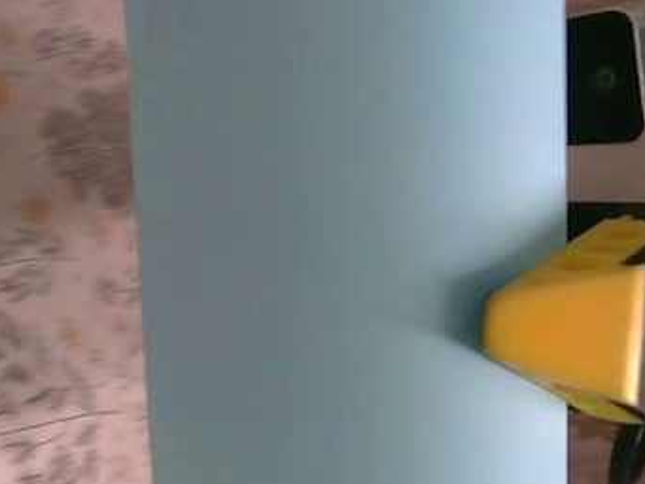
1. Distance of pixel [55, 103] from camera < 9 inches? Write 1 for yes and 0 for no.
0
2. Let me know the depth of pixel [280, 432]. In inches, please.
7.5
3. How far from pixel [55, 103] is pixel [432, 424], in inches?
11.9
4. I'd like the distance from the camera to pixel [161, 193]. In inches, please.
7.7
